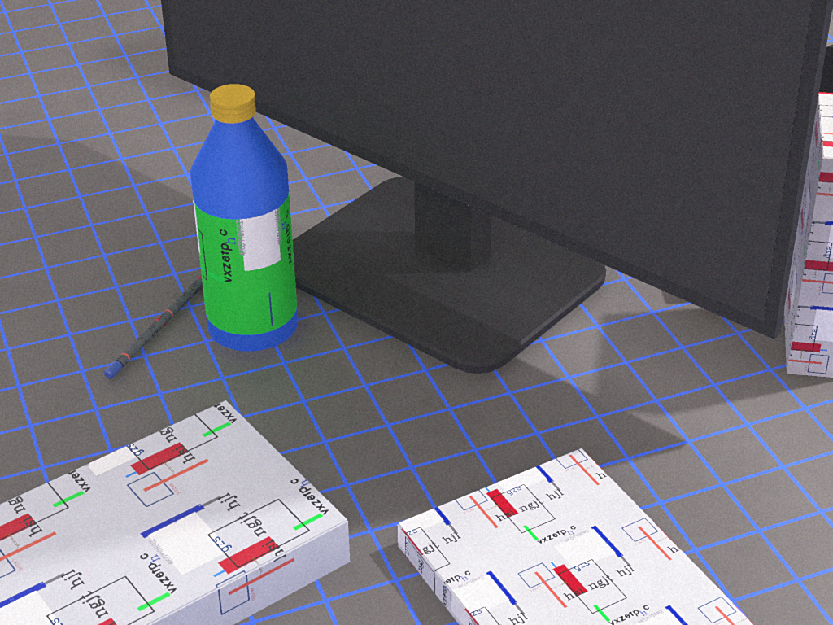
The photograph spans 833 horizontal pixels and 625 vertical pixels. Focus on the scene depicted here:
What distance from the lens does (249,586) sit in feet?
3.097

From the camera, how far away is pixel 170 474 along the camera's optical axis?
1.005 m

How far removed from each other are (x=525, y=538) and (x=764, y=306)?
0.219m

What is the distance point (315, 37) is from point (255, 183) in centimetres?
16.4

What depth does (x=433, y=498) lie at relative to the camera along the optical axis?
1.037m

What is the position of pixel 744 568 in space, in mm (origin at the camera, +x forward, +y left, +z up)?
(985, -202, -157)

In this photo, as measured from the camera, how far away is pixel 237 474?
1004 mm

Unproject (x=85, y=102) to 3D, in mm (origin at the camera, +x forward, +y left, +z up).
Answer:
(1453, 301, 191)

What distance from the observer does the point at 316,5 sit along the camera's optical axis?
3.848 feet

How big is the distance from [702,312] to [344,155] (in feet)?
1.170

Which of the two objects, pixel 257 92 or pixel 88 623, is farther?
pixel 257 92

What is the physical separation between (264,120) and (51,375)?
37.8 cm

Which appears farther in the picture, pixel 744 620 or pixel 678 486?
pixel 678 486

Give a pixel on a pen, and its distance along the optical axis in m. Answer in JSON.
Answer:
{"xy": [153, 329], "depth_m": 1.172}

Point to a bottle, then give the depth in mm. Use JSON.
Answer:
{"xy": [244, 228], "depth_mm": 1096}

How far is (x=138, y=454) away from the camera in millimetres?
1020

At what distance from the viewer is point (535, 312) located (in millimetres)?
1178

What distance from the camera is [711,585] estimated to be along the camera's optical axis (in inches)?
37.27

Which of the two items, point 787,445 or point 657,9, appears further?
point 787,445
